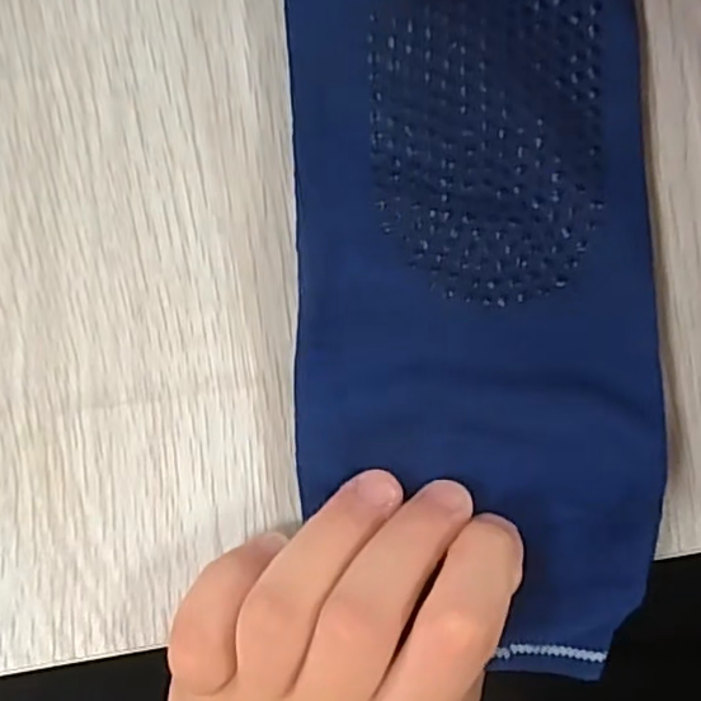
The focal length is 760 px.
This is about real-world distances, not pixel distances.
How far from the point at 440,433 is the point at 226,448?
2.05 inches

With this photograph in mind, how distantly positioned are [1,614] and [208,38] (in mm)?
145

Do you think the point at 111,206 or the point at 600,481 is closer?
the point at 600,481

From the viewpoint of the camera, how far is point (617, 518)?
0.566ft

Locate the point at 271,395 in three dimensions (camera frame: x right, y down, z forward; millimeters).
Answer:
(-18, 13, 190)

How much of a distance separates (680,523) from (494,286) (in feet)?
0.255

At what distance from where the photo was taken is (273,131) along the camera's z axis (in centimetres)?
20.1

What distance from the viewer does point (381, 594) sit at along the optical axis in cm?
15.4

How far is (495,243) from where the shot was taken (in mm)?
190

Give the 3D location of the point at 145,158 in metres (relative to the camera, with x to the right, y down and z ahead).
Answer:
(-0.047, -0.042, 0.200)

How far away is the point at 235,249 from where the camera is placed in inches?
7.72

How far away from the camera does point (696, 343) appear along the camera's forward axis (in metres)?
0.194

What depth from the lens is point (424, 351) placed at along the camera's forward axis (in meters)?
0.183

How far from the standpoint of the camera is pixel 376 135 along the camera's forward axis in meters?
0.196

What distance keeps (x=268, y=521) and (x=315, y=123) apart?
3.70 inches

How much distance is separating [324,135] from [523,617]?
0.124 metres

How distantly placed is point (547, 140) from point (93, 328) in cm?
11.8

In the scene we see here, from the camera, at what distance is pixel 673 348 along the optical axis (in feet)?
0.635

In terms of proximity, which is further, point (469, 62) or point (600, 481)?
point (469, 62)

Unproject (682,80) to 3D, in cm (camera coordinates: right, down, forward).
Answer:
(8.7, -6.7, 20.7)

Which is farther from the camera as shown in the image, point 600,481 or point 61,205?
point 61,205
